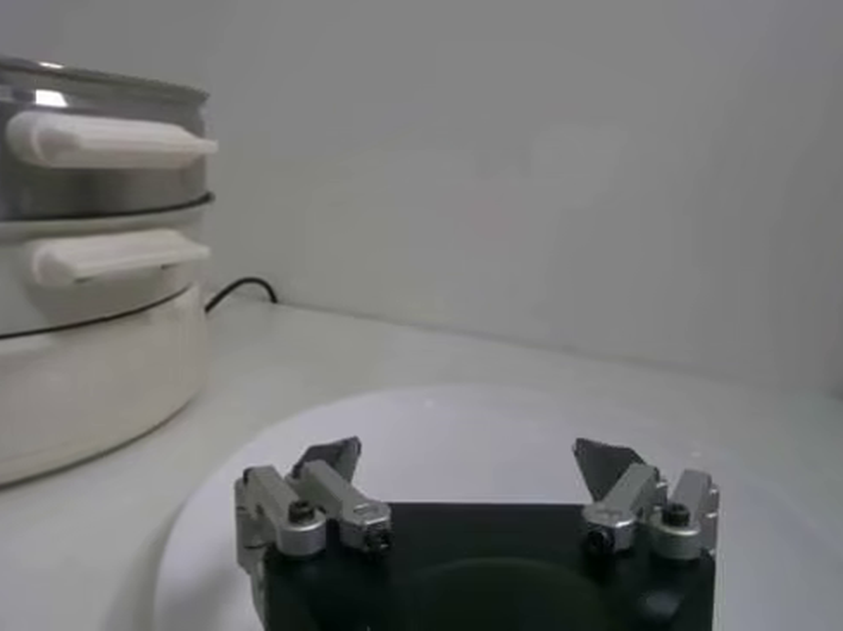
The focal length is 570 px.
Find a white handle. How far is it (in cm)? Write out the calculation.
Location: (59, 140)
Edges: (109, 168), (113, 118)
Apparent size = sqrt((113 - 109)^2 + (168 - 118)^2) = 50 px
Actual size: about 2.4 cm
Depth = focal length * actual size / apparent size = 570 * 2.4 / 50 = 27.4 cm
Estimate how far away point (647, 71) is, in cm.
50.4
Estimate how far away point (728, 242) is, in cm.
52.6
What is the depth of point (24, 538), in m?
0.27
